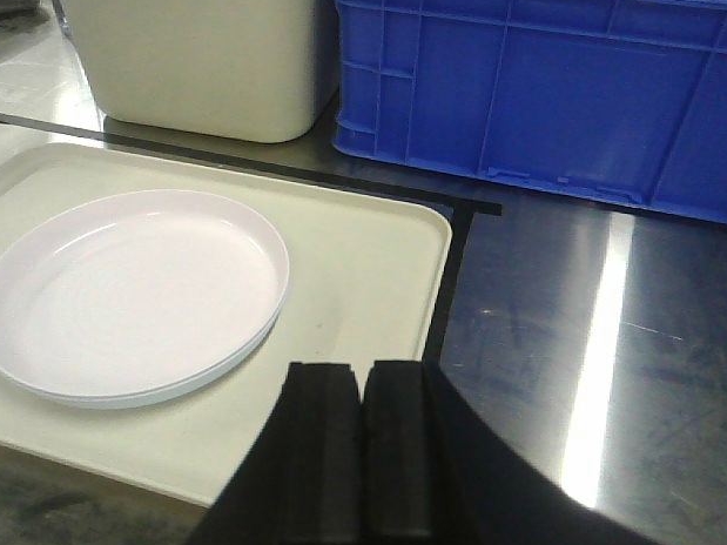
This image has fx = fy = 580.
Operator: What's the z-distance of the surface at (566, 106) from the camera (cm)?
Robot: 43.8cm
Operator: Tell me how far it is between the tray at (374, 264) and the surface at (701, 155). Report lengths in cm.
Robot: 25.5cm
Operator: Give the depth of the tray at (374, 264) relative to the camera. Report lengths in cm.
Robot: 41.0cm
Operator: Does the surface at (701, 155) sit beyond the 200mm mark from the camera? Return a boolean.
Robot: True
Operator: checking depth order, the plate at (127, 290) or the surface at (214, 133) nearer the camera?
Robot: The plate at (127, 290)
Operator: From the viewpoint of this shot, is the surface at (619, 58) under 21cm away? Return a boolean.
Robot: False
